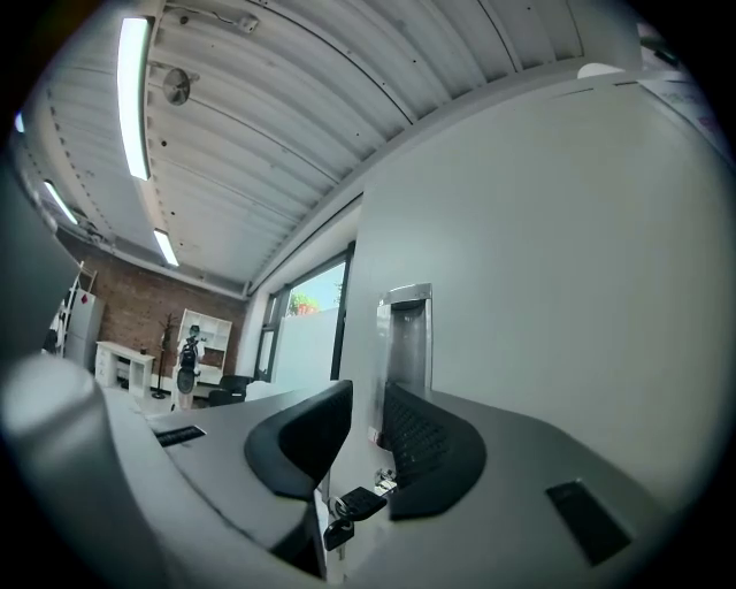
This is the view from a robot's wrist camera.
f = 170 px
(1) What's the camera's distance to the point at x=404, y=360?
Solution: 11.1cm
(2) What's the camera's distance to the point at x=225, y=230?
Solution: 180.4cm
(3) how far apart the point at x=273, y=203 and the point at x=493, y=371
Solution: 193.2cm
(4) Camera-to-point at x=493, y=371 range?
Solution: 7.5cm
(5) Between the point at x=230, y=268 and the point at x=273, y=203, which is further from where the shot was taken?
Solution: the point at x=230, y=268
